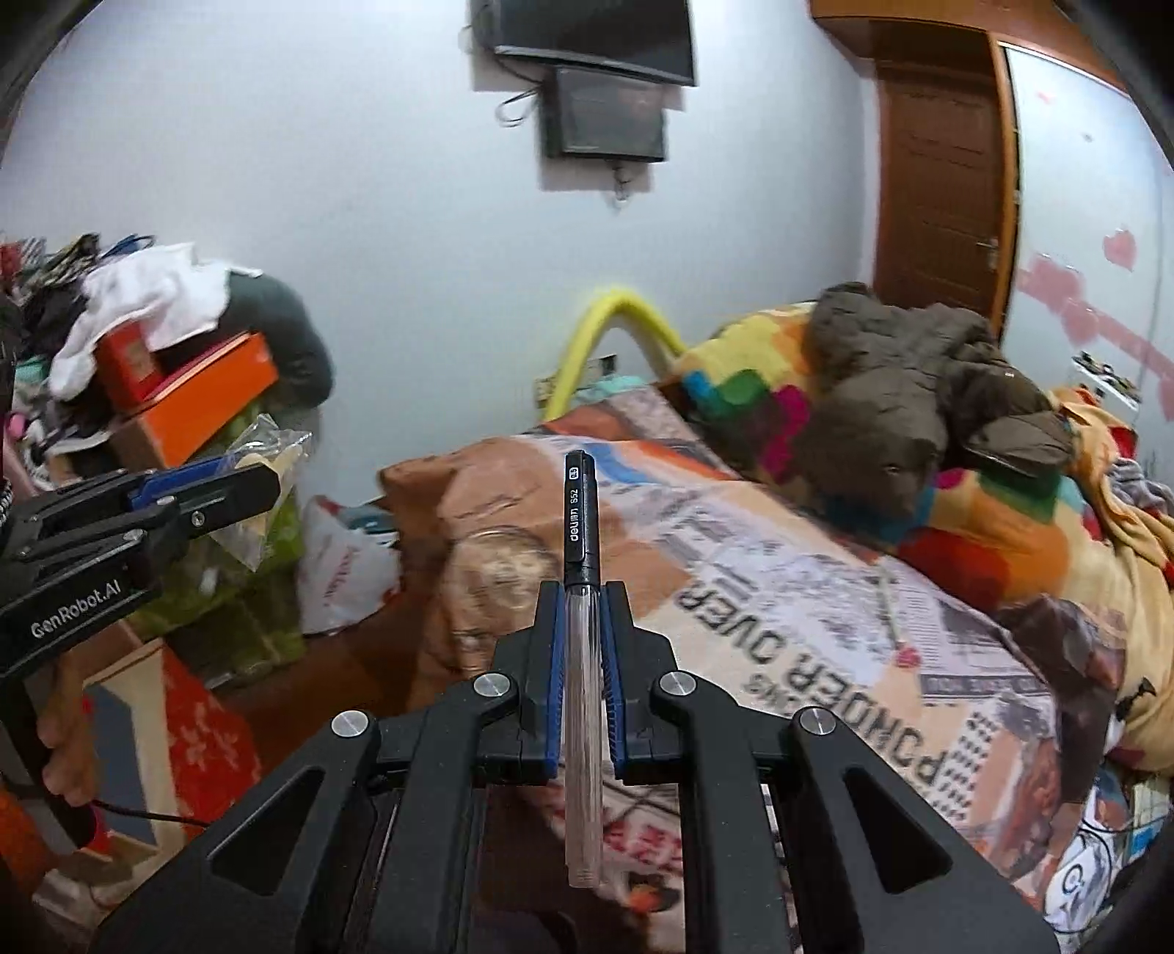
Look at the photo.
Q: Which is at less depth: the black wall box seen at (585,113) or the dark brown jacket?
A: The dark brown jacket, I think.
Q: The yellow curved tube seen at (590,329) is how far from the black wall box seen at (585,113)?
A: I'd say 67.3cm.
